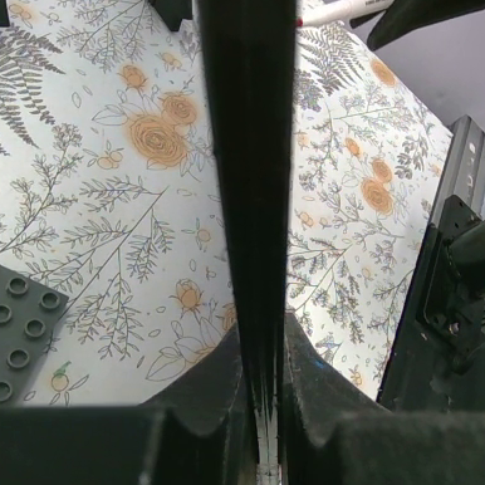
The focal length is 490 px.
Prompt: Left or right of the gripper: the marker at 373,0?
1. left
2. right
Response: 2

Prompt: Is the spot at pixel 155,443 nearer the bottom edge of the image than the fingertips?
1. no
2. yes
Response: 2

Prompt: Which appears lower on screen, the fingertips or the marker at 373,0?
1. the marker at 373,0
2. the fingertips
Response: 2

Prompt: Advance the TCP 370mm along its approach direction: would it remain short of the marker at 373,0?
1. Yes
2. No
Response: 2

